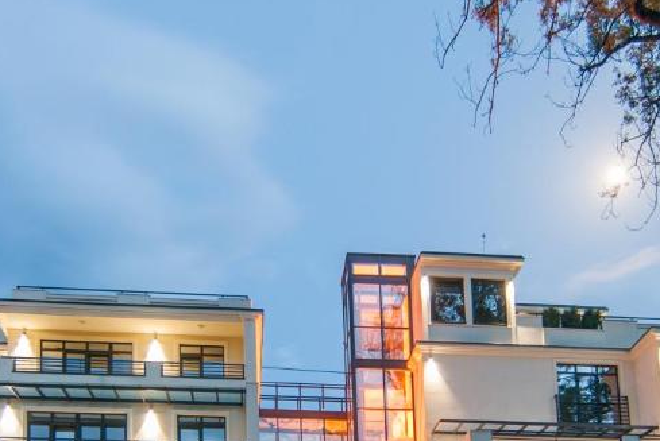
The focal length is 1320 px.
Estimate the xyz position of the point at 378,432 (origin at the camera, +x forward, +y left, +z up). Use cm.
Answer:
(4218, -156, -682)

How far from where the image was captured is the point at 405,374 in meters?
43.0

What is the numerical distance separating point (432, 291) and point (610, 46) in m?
21.6

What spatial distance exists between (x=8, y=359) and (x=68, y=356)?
2758mm

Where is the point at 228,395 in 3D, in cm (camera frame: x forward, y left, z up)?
(3976, 307, -531)

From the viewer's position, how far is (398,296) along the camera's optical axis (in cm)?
4432

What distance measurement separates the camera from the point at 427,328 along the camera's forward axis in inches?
1654

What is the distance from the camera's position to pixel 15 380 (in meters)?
38.2

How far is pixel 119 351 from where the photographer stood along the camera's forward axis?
41.2 metres

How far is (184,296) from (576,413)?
1311 centimetres

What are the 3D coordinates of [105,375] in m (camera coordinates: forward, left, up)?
(38.98, 6.64, -4.60)

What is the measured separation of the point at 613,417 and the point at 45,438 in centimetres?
1790

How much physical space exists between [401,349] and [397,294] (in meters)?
2.03

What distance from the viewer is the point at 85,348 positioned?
41.1 m

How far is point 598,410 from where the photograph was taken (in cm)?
4227

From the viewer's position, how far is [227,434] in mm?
39872

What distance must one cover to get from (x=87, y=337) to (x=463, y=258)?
12.2 m

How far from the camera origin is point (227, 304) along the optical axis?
4162 centimetres
